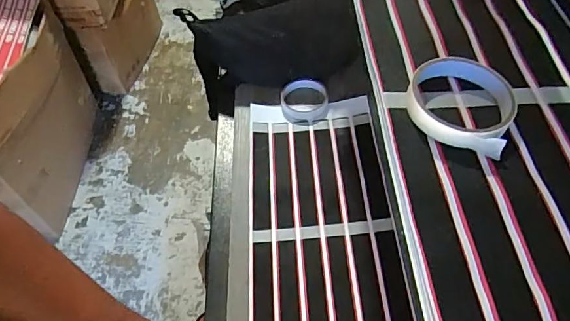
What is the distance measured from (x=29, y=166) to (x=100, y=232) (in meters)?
0.317

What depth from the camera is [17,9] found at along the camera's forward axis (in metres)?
1.402

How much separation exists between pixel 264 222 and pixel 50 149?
118.4 centimetres

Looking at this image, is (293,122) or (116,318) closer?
(116,318)

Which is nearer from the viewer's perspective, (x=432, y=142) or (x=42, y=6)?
(x=432, y=142)

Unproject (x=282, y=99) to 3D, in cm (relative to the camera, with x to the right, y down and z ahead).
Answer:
(-0.4, -11.0, 77.9)

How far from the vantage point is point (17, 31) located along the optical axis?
1.396 meters

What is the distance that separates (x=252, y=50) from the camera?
0.782 m

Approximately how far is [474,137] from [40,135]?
4.885 ft

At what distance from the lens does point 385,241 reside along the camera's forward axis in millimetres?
621

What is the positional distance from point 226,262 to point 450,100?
0.409 meters

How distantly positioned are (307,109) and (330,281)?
304 millimetres

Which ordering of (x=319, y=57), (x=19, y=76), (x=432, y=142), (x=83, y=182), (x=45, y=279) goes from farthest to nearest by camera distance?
(x=83, y=182)
(x=19, y=76)
(x=319, y=57)
(x=45, y=279)
(x=432, y=142)

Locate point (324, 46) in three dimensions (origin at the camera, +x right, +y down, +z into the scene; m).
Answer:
(0.070, -0.196, 0.748)

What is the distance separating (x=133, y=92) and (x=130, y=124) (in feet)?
0.670

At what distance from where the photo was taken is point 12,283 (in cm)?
37.8

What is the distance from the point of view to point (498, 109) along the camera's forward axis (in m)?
0.371

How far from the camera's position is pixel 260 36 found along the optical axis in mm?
750

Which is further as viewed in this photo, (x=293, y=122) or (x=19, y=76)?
(x=19, y=76)

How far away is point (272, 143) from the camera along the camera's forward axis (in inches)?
29.36

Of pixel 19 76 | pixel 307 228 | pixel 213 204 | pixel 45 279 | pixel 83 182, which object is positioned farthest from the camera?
pixel 83 182

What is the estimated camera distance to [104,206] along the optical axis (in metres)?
1.623

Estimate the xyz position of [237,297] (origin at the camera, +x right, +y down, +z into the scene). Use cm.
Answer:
(-6.3, 18.5, 60.5)
